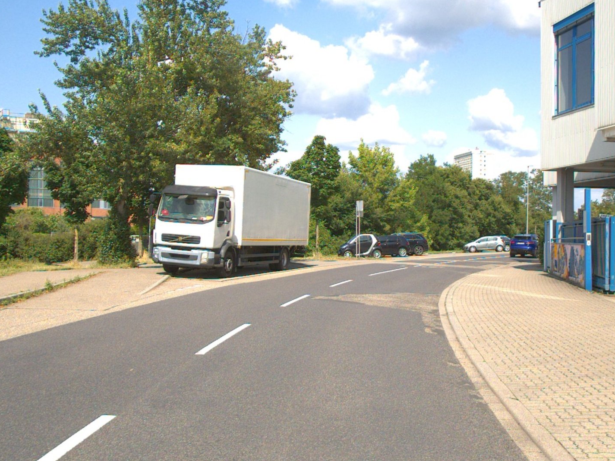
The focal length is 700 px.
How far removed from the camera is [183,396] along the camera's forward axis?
654 cm

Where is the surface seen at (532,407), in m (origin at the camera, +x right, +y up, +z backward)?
(2.16, -1.61, -6.57)

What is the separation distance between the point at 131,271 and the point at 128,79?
19.9 ft

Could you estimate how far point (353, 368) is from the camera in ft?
26.9

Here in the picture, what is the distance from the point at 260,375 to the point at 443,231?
233 ft

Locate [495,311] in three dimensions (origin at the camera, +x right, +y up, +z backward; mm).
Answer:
(4058, -1661, -14885)

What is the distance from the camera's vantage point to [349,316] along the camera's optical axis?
13.3 metres

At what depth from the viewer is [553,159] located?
26.3 metres

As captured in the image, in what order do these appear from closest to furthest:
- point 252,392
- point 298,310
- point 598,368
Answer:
point 252,392 < point 598,368 < point 298,310

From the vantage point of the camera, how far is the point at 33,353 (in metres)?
8.80

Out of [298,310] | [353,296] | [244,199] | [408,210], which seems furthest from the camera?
[408,210]

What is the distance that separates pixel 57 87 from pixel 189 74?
5409 millimetres

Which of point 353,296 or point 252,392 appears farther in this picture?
point 353,296

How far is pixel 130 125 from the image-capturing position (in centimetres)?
2480

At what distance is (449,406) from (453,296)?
12.4 m

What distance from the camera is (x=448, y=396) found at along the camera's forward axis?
688cm

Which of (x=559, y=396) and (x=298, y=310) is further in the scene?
(x=298, y=310)

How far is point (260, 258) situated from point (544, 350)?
1889cm

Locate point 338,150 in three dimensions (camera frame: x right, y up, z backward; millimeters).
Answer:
(1817, 4542, -41298)

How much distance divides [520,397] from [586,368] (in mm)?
1901

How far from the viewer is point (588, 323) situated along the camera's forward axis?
12531 millimetres

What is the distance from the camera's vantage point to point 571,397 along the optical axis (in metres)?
6.97

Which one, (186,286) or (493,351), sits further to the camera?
(186,286)
